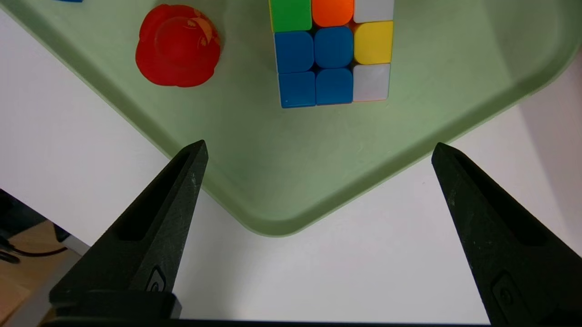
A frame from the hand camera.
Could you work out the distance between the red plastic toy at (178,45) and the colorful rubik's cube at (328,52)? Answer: 76 millimetres
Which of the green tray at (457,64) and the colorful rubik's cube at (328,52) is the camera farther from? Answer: The green tray
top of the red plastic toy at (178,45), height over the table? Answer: 44 millimetres
